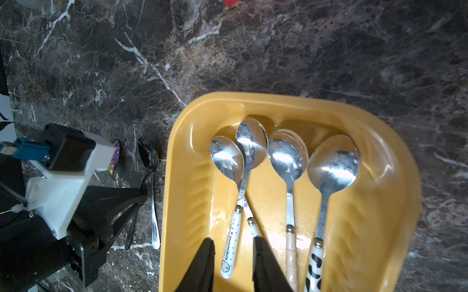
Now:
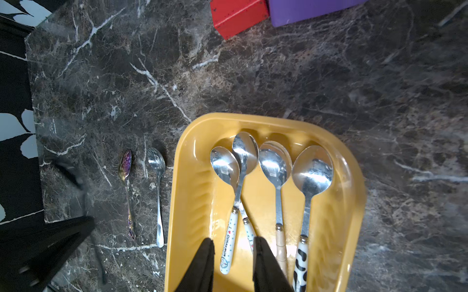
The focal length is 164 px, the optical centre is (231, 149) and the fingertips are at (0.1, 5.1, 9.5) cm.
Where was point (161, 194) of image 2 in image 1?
[155, 190]
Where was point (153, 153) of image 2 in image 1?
[144, 144]
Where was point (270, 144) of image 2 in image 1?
[283, 133]
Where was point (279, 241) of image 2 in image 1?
[290, 244]
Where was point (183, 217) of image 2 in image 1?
[179, 216]
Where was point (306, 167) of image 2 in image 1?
[325, 160]
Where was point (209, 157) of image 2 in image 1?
[209, 149]
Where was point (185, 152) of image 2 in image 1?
[181, 142]
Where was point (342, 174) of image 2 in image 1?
[375, 168]
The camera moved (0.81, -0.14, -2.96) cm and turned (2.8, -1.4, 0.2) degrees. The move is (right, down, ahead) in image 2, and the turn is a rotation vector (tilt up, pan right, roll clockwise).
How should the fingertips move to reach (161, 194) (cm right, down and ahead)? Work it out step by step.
Match in image 1: (155, 190)
Lens distortion: small
Corrected for the turn = (155, 190) rotated by (-2.8, 1.4, -0.2) degrees = (159, 198)
Disparity in y = 198 - 194 = 4 px, too small to triangulate
Depth: about 28.1 cm
Right of the camera: about -11.9 cm
Down from the camera: about 7.2 cm
From the fingertips = (right, down, depth) - fingertips = (-11.9, 7.2, 28.1) - (0.1, 5.1, 9.5) = (-12.0, 2.1, 18.6) cm
Between the fingers? no
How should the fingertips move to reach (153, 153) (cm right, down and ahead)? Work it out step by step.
Match in image 1: (144, 144)
Lens distortion: small
Corrected for the turn = (144, 144) rotated by (-2.8, 1.4, -0.2) degrees = (149, 152)
Disparity in x = 149 - 153 = -4 px, too small to triangulate
Depth: about 26.5 cm
Right of the camera = (x - centre x) * depth / focal length = (153 - 231) * 26.5 / 164 = -12.6 cm
Down from the camera = (y - centre y) * depth / focal length = (153 - 149) * 26.5 / 164 = 0.6 cm
From the fingertips = (right, down, depth) - fingertips = (-12.6, 0.6, 26.5) - (0.1, 5.1, 9.5) = (-12.7, -4.5, 17.0) cm
Between the fingers? no
